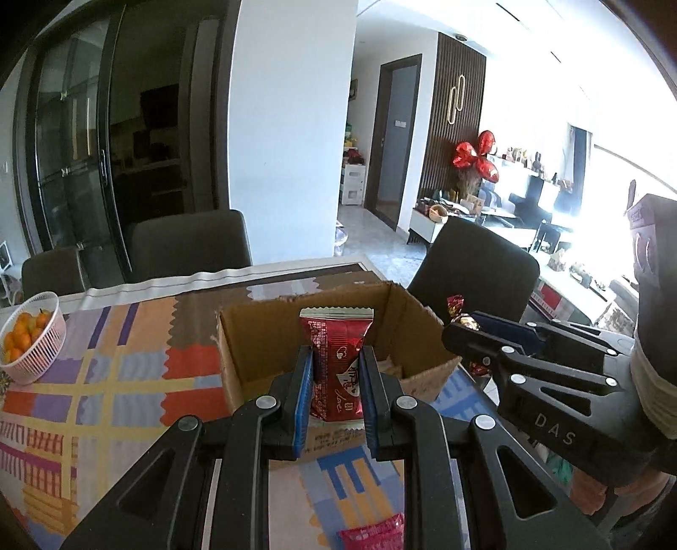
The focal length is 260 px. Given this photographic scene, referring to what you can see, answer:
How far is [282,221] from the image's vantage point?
4.508ft

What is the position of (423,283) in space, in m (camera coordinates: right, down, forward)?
(0.303, -0.014, 0.856)

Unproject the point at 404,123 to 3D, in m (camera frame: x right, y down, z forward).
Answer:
(0.866, -2.058, 2.709)

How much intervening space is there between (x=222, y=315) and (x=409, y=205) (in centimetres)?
262.1

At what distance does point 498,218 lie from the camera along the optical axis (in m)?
2.672

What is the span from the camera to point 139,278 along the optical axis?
1.979ft

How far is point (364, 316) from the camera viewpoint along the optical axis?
0.387ft

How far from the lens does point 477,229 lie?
28.02 inches

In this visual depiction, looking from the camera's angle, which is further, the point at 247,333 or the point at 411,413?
the point at 247,333

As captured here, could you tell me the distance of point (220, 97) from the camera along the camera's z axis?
2.891 ft

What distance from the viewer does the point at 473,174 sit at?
220.2 centimetres

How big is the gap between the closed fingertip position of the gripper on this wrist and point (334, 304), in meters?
0.196

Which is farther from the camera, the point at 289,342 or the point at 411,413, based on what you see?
the point at 289,342

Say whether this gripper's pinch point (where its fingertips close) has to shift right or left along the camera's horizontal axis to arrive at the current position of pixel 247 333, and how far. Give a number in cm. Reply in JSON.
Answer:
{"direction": "left", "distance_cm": 10.6}

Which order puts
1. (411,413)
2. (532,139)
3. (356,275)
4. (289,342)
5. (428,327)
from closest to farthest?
(411,413), (428,327), (289,342), (356,275), (532,139)

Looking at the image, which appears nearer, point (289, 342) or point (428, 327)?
point (428, 327)

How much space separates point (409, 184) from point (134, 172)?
10.682ft

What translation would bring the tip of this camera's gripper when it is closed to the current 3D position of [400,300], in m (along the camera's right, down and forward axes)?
(0.087, -0.018, 0.211)

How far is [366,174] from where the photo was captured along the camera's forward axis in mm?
3377

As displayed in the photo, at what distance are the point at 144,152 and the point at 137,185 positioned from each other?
1.603ft

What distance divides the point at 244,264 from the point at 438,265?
607 mm

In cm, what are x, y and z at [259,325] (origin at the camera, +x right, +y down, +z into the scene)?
(-9.0, 4.5, 29.9)

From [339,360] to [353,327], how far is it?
0.052 ft

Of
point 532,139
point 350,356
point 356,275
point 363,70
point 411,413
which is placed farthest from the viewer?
point 363,70

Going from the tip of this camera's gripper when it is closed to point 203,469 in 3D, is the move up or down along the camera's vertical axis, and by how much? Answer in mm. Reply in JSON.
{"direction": "down", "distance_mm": 18}

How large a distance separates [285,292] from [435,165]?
234.9cm

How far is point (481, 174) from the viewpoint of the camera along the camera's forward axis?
2.097m
